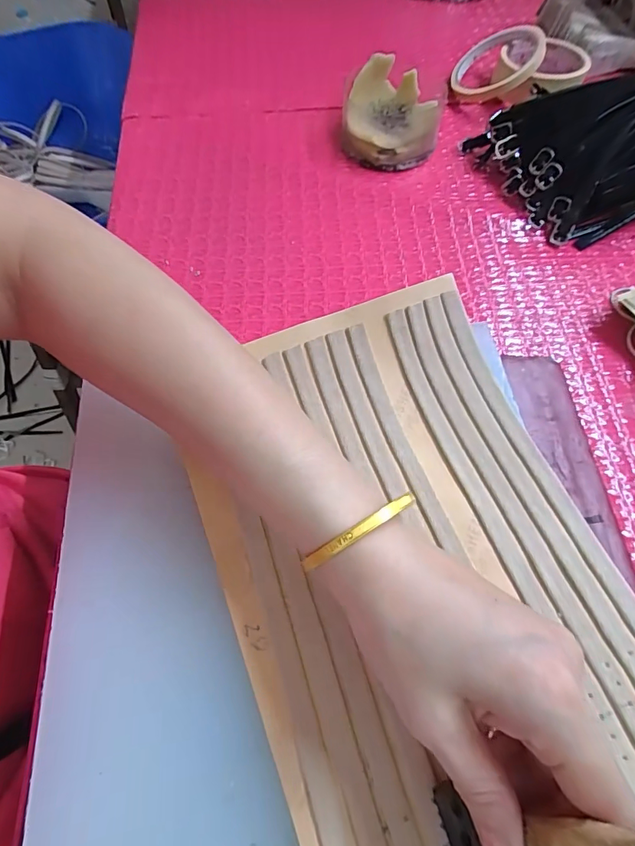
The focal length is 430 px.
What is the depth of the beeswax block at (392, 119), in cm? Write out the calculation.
Endpoints: (391, 53), (391, 171)
True size ≈ 11.3 cm
Size in pixels = 171 - 53 = 118 px
Depth = focal length · true size / size in pixels = 430 · 11.3 / 118 = 41.2 cm
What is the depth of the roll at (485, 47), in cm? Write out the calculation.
Endpoints: (451, 96), (544, 33)
True size ≈ 11.5 cm
Size in pixels = √((544 - 451)² + (96 - 33)²) = 112 px
Depth = focal length · true size / size in pixels = 430 · 11.5 / 112 = 44.2 cm
